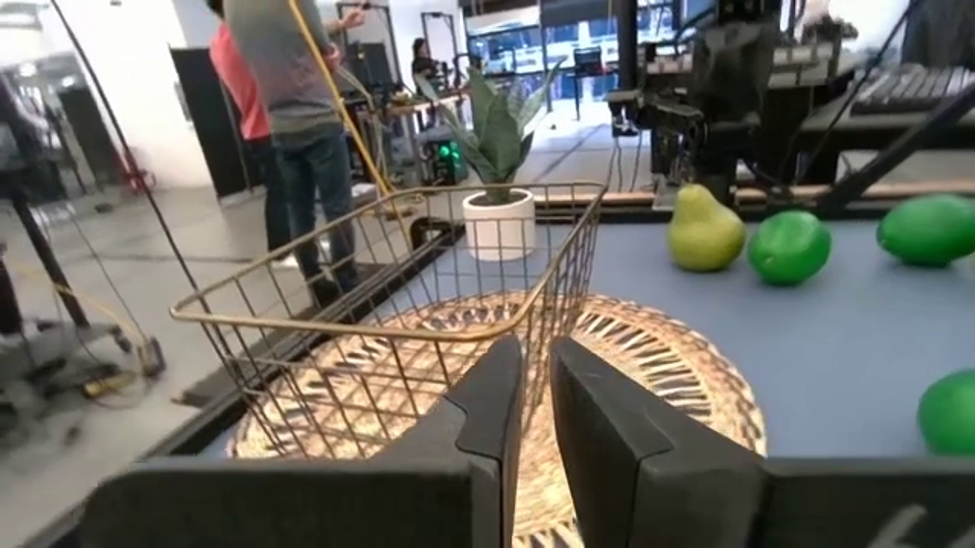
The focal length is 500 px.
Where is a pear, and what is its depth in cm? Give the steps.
Position in the image: (706, 230)
Edges: (670, 221), (744, 240)
Span in the image = √((744 - 670)² + (240 - 221)²) = 76 px
True span ≈ 7.7 cm
Depth = focal length × true span / span in the image = 500 × 7.7 / 76 = 50.7 cm
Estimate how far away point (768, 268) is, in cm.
47.3
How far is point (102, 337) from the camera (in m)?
2.523
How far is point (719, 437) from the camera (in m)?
0.063
